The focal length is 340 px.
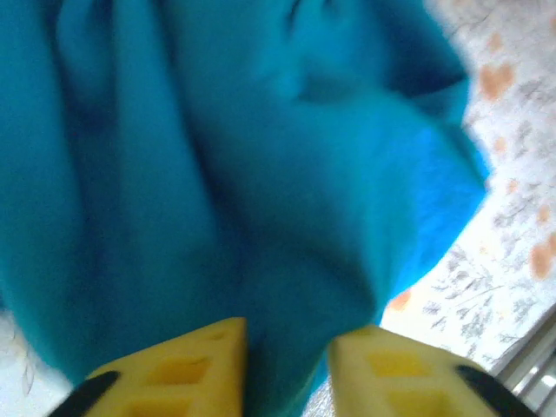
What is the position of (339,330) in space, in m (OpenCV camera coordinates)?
(0.014, 0.029, 0.080)

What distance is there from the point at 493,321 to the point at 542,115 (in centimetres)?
26.4

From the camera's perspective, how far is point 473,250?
31.0cm

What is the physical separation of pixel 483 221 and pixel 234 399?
324mm

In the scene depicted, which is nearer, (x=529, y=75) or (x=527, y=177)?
(x=527, y=177)

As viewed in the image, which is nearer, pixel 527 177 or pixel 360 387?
pixel 360 387

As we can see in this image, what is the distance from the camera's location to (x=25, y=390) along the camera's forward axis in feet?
0.47

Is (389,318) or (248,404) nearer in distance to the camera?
(248,404)

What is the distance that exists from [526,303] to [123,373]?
0.41 metres

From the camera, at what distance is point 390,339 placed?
2.95 inches

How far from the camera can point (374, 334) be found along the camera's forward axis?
77 mm

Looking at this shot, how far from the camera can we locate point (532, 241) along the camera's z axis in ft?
1.19

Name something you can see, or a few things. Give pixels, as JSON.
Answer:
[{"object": "t-shirt", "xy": [261, 174]}]

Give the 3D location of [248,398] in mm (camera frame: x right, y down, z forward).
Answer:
(-7, 43, 76)

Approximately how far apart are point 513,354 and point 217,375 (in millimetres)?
372

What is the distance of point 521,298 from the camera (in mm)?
342

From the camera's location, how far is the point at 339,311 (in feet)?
0.26

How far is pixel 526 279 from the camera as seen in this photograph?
350mm
